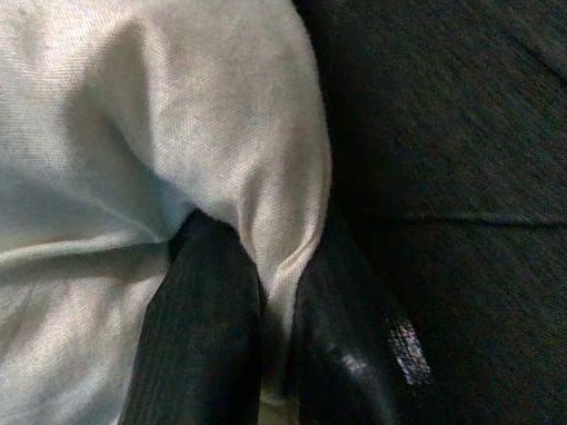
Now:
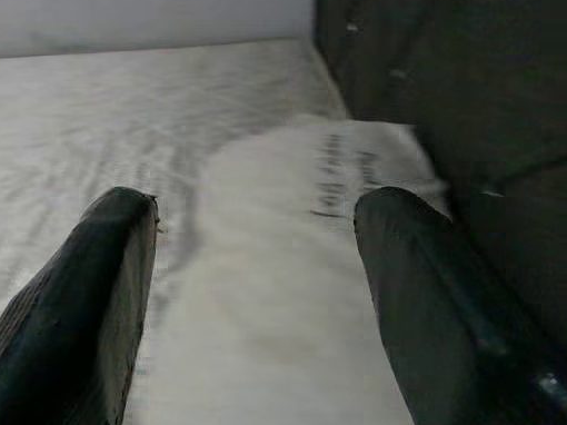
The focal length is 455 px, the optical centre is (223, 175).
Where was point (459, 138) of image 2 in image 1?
out of view
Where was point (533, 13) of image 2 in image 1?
out of view
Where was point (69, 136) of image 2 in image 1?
out of view
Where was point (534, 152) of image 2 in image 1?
out of view
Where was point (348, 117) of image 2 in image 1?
out of view
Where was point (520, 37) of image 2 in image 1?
out of view
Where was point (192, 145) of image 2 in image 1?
out of view
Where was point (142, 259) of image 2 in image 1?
on the gripper
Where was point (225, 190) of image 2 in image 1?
out of view
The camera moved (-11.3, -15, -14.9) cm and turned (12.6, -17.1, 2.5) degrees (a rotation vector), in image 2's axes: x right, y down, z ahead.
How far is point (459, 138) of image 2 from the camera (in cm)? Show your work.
Same point in image 1: out of view, so can't triangulate
Depth ≈ 49.4 cm
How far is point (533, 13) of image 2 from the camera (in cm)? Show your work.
Same point in image 1: out of view, so can't triangulate
Depth ≈ 36.9 cm
